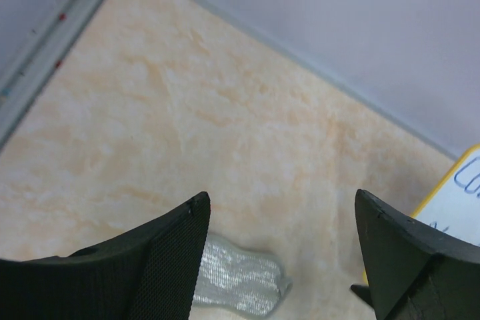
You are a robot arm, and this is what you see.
- What's the distance from the claw tips to the cloth @ (239, 283)?
A. 298 millimeters B. 628 millimeters
- A. 298 millimeters
